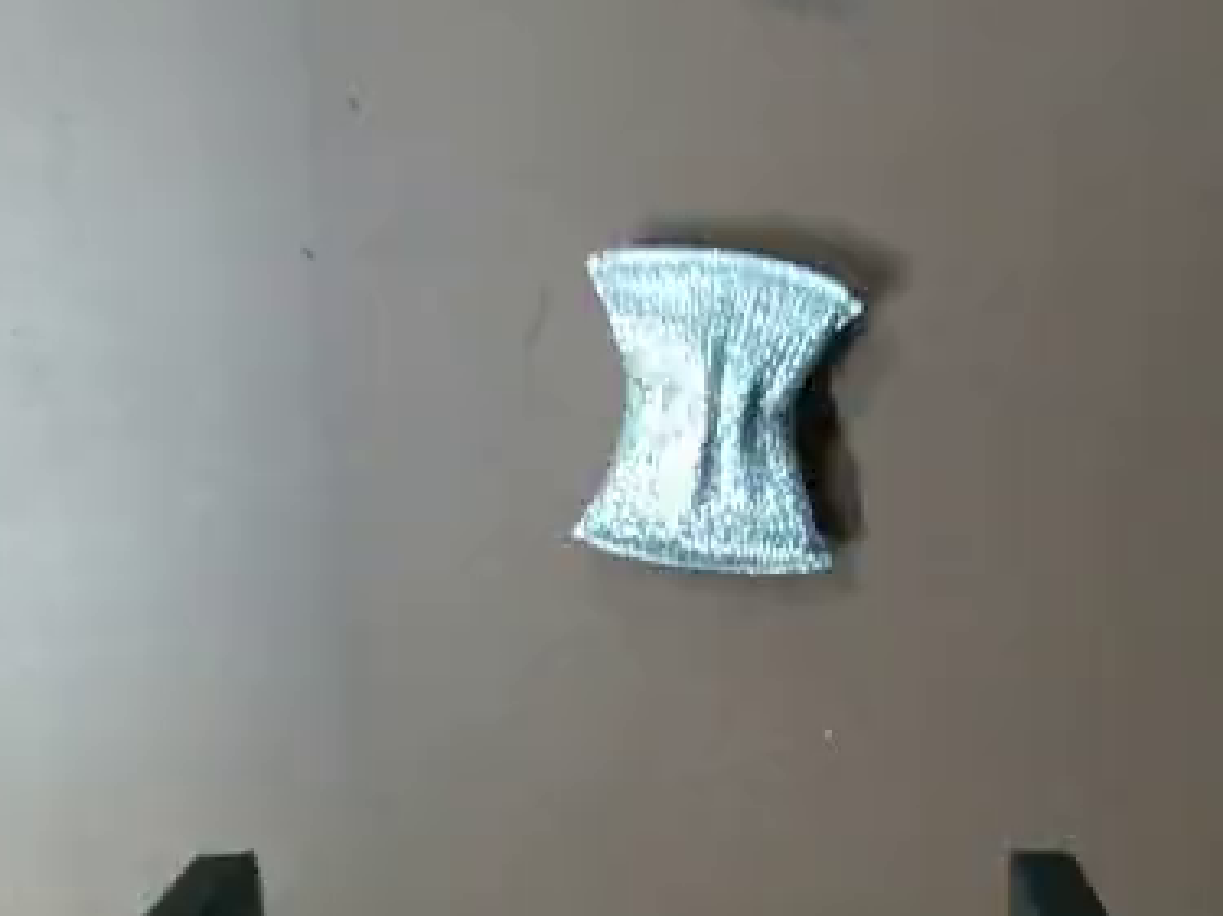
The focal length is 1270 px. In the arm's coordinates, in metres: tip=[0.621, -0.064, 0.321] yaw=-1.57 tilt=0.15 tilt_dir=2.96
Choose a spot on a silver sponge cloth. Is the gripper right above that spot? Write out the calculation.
Silver sponge cloth: pixel (715, 415)
Going straight down, the gripper lands at: (716, 360)
Error right in the picture ≈ 0.000 m
Error up in the picture ≈ -0.020 m
Picture right, in the arm's axes = (cos(yaw), sin(yaw)) = (cos(-1.57), sin(-1.57)) = (0.001, -1.000)
Picture up, in the arm's axes = (-sin(yaw), cos(yaw)) = (1.000, 0.001)
Move = error right × picture right + error up × picture up = 0.000 × (0.001, -1.000) + (-0.020) × (1.000, 0.001) = (-0.020, 0.000) m
Goal = tip + move = (0.621, -0.064) + (-0.020, 0.000) = (0.601, -0.064) m
Distance to move = √((-0.020)² + 0.000²) = 0.02000 m
Lined up (within 0.02 m)? 0.02000 ≥ 0.02, so no
